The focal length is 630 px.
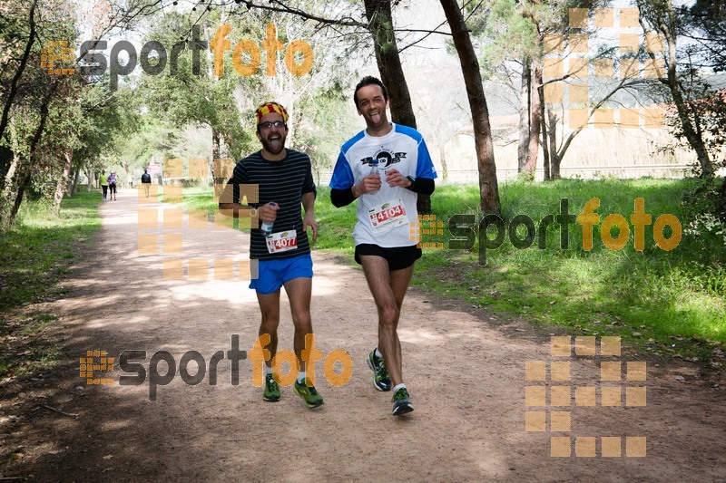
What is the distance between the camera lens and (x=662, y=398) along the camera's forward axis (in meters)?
5.04

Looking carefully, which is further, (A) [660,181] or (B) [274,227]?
(A) [660,181]

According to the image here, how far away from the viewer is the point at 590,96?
3231 centimetres

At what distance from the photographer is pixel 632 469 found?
12.1ft

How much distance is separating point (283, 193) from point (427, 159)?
1148mm

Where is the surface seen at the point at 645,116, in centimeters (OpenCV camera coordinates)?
(1290, -572, 2872)

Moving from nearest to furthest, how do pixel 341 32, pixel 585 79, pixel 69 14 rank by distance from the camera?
1. pixel 341 32
2. pixel 69 14
3. pixel 585 79

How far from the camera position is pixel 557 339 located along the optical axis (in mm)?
6871

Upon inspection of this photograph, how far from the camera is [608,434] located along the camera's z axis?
4227 mm

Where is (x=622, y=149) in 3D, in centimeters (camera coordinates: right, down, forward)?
(1552, -547, 3756)

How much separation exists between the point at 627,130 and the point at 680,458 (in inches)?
1402

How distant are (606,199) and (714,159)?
715cm

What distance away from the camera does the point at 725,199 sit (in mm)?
8000

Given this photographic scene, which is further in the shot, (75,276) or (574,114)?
(574,114)

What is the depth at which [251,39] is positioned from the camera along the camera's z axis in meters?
27.8

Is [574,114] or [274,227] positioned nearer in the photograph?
[274,227]

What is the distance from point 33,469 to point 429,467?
2423mm

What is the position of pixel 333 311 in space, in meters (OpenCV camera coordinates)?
(-0.39, 0.91, 8.22)

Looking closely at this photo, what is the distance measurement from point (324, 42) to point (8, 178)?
10.7 metres

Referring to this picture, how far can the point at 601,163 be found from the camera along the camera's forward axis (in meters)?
39.5

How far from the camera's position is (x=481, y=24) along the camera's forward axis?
22.2 meters

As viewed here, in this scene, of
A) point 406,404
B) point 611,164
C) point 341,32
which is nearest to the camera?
point 406,404

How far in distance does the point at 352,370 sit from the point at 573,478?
2.55 meters
